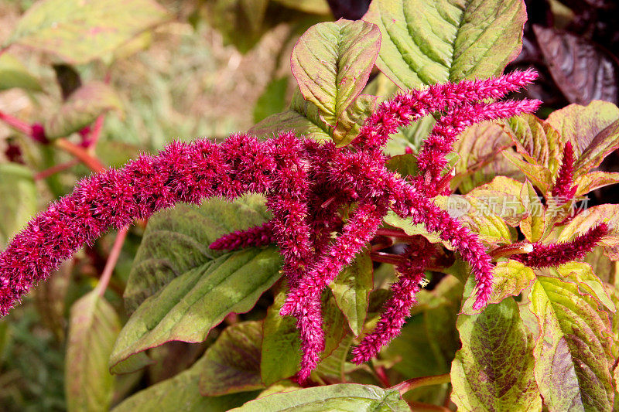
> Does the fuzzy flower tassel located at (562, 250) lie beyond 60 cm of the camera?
no
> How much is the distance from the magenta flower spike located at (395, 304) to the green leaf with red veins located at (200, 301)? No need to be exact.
12 cm
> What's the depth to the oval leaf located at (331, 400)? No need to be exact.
44 cm
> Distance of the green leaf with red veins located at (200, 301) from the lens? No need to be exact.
49 cm
